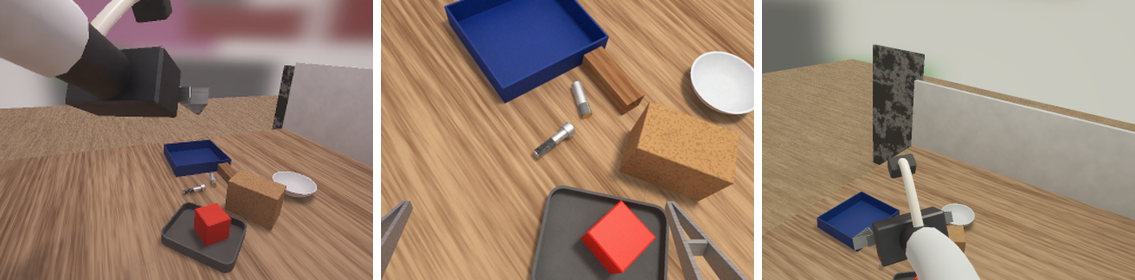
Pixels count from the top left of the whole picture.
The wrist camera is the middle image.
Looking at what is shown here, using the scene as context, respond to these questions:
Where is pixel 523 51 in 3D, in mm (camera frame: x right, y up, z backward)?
(-63, 123, -441)

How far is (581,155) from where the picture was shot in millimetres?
388

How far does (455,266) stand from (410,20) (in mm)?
342

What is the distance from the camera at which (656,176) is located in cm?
35.9

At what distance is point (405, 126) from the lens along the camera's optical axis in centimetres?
37.9

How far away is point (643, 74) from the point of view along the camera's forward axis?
452 millimetres

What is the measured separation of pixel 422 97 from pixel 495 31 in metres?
0.14

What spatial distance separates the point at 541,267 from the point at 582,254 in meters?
0.04

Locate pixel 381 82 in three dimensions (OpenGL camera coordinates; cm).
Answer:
(-23.7, 7.3, -40.1)

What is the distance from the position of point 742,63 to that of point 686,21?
116 millimetres

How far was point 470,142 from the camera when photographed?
0.38m

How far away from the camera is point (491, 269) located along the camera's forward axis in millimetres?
324

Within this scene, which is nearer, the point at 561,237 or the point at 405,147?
the point at 561,237

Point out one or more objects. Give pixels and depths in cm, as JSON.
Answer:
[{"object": "box", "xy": [681, 153], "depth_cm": 32.1}, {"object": "battery", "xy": [581, 100], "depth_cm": 40.6}, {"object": "bowl", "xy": [724, 82], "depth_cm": 45.6}, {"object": "block", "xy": [617, 239], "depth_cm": 30.0}, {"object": "tray", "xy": [579, 218], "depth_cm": 35.3}, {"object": "bolt", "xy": [555, 139], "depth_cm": 37.7}]

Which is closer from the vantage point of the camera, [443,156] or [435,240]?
[435,240]

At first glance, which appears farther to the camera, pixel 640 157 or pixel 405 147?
pixel 405 147

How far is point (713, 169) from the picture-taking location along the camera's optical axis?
12.47 inches

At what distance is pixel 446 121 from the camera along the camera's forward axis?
1.272 ft
